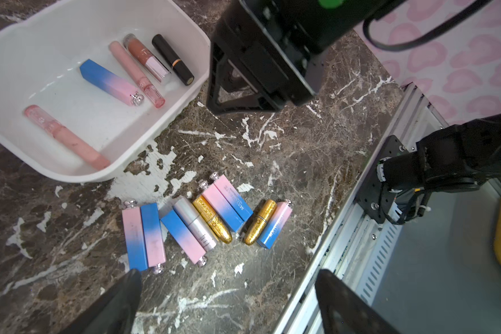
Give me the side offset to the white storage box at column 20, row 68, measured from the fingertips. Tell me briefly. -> Close to 23.3 cm left.
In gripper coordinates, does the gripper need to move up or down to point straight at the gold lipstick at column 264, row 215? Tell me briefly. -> Shift down.
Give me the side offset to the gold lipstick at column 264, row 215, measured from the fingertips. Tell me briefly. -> Close to 5.4 cm right.
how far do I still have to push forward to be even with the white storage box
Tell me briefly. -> That'd be 17.6 cm.
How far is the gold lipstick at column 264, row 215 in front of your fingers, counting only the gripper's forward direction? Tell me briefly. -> Around 16.5 cm forward.
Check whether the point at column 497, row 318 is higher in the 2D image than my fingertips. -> No.
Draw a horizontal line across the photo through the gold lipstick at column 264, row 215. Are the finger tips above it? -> No.
